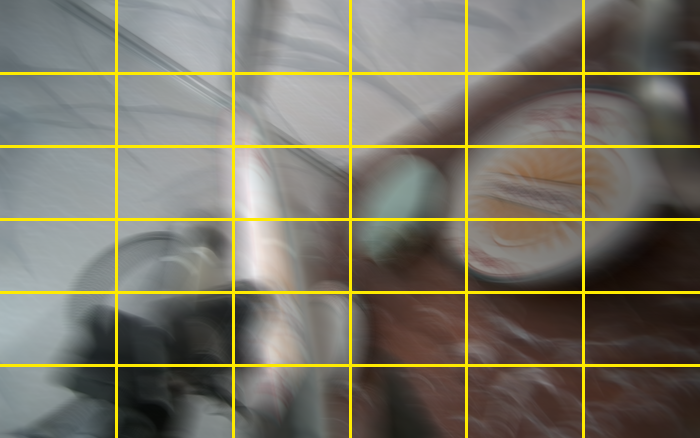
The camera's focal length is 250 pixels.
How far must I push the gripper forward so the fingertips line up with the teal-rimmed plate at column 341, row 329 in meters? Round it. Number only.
0.26

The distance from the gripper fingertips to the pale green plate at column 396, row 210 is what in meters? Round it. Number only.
0.39

